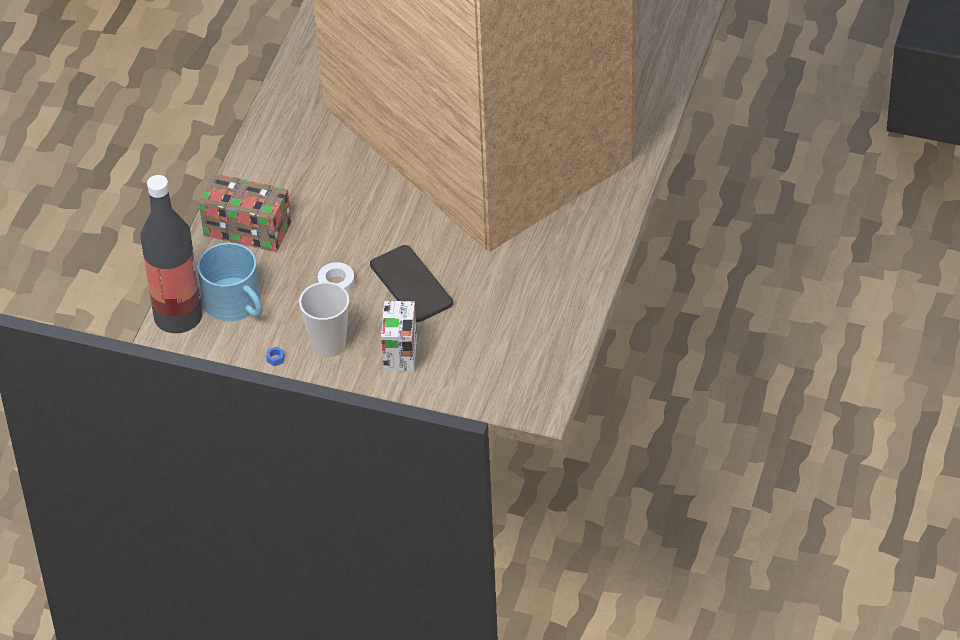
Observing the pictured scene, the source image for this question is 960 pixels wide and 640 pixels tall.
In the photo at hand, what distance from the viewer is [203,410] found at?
14.142 ft

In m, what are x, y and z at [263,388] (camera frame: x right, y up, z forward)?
(-0.289, -0.091, 4.231)

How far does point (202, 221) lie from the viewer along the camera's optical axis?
197.31 inches

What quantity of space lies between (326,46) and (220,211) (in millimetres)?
332

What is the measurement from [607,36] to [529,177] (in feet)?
0.850

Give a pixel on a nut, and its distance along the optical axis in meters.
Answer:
[275, 352], 4.868 meters

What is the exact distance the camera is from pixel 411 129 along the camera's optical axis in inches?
196.49

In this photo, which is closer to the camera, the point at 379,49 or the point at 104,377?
the point at 104,377

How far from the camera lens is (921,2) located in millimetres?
5947

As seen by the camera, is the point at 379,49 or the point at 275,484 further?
the point at 379,49

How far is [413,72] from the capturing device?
16.006ft

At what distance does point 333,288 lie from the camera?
190.25 inches

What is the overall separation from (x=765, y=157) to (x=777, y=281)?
314mm

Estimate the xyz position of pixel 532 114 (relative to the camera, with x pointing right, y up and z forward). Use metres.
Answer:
(0.080, 0.314, 4.848)

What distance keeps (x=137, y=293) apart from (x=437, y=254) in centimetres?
101.8

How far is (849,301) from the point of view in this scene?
577.8cm

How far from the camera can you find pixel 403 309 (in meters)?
4.816

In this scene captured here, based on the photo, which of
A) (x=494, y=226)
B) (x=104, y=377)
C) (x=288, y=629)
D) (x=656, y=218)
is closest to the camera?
(x=104, y=377)
